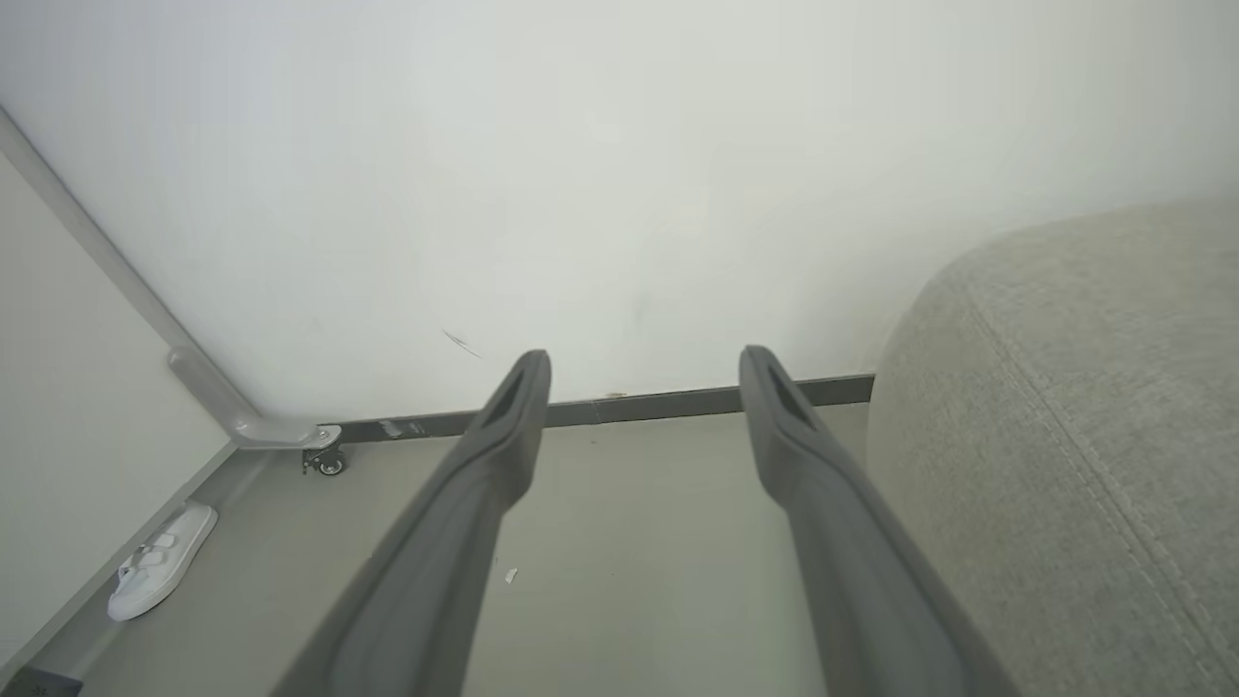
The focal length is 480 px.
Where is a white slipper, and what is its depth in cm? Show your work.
Position in the image: (161, 561)
Endpoints: (144, 545), (180, 581)
Span in the image = √((180 − 144)² + (581 − 545)²) = 51 px
Real span ≈ 7.1 cm
Distance from the camera = focal length × real span ÷ span in the image = 480 × 7.1 ÷ 51 = 66.8 cm
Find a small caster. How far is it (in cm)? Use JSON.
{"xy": [330, 462], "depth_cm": 76.2}
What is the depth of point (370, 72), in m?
0.459
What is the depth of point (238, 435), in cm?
76.3
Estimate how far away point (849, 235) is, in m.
0.493
